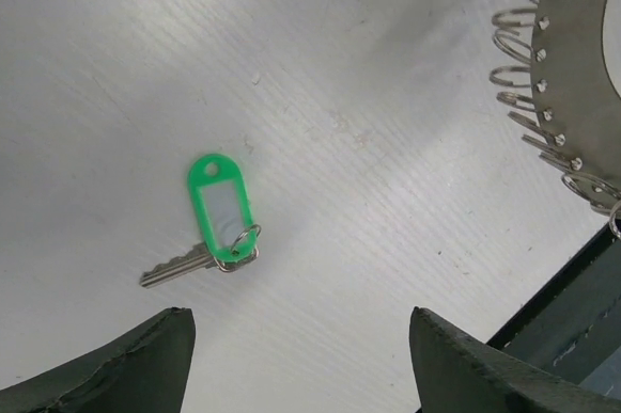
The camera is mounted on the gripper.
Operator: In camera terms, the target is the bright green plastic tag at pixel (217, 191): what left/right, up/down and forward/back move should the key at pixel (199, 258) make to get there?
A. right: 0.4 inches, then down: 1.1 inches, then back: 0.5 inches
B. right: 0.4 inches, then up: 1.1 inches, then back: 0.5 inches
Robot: B.
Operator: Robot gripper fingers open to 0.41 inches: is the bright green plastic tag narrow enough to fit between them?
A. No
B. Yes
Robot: A.
